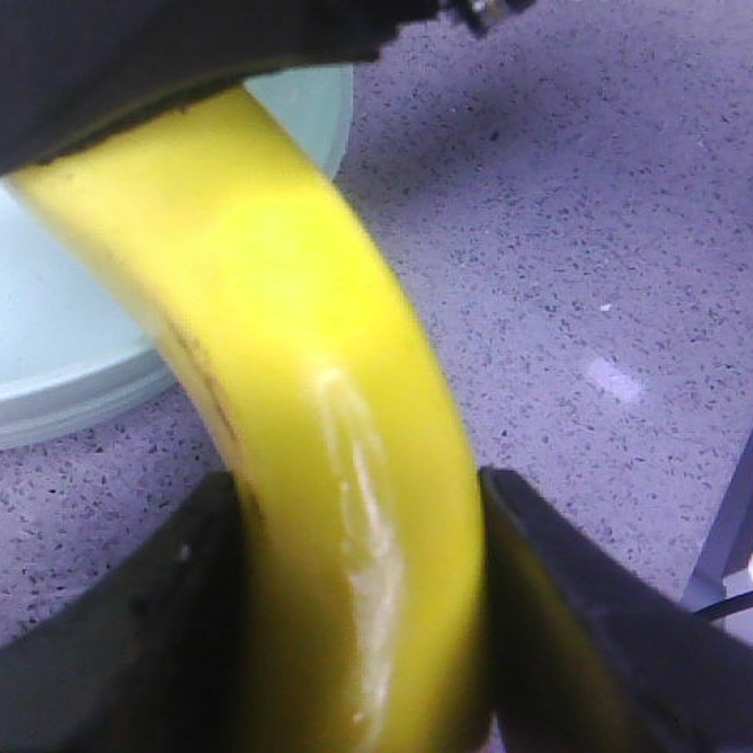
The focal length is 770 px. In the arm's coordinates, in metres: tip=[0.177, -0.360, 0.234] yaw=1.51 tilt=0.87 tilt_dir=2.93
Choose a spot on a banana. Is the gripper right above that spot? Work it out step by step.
Banana: pixel (261, 289)
Where the gripper would land: (356, 565)
Offset right in the image: about -0.019 m
Offset up in the image: about 0.024 m
Image right, in the arm's axes = (cos(yaw), sin(yaw)) = (cos(1.51), sin(1.51)) = (0.061, 0.998)
Image up, in the arm's axes = (-sin(yaw), cos(yaw)) = (-0.998, 0.061)
Move = offset right * image right + offset up * image up = -0.019 * (0.061, 0.998) + 0.024 * (-0.998, 0.061) = (-0.025, -0.017) m
Target = tip + move = (0.177, -0.360) + (-0.025, -0.017) = (0.152, -0.377) m
Length of the move = sqrt((-0.025)^2 + (-0.017)^2) = 0.030 m
Lined up (within 0.02 m)? 0.030 >= 0.02, so no
